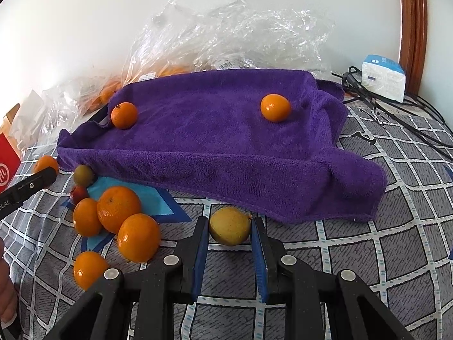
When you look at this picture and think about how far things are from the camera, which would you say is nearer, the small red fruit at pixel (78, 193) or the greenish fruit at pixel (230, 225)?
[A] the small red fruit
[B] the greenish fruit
B
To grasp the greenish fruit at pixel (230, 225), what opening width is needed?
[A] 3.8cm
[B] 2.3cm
B
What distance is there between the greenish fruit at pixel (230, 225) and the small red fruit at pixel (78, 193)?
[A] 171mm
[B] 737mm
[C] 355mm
A
